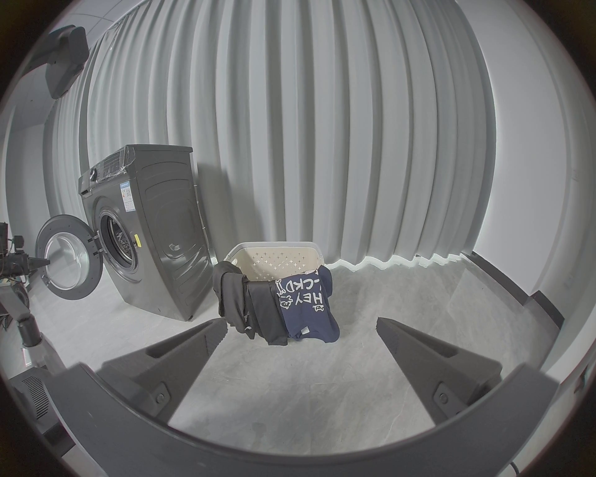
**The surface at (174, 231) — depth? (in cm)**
63.0 cm

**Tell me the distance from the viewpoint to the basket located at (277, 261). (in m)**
0.772 m

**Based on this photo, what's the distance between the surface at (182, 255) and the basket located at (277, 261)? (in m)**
0.475 m

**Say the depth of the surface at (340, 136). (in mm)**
807 mm

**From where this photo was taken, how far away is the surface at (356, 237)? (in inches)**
41.7 in

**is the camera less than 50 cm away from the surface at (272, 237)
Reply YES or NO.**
NO

